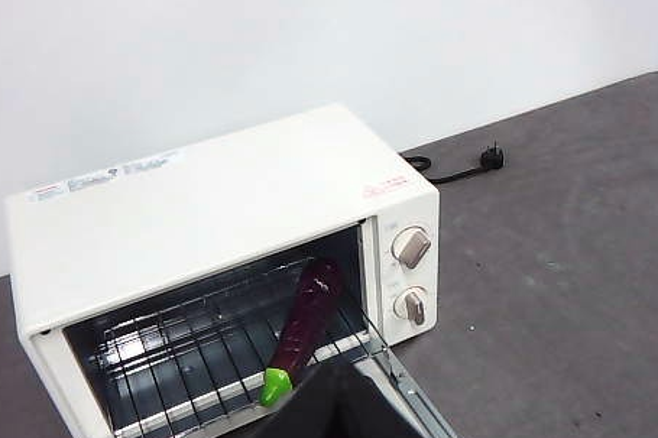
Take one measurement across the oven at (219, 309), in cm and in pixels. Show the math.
Real size ≈ 36.9 cm
Edges: (19, 336), (437, 281)
Apparent size = √((437 − 19)² + (336 − 281)²) = 422 px
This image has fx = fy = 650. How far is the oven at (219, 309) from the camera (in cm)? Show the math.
Distance = focal length × real size / apparent size = 650 × 36.9 / 422 = 56.8 cm
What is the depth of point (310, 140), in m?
0.66
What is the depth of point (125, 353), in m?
0.68
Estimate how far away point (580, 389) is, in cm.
65.0
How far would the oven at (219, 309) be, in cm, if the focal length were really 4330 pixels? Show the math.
Distance = focal length × real size / apparent size = 4330 × 36.9 / 422 = 378.6 cm
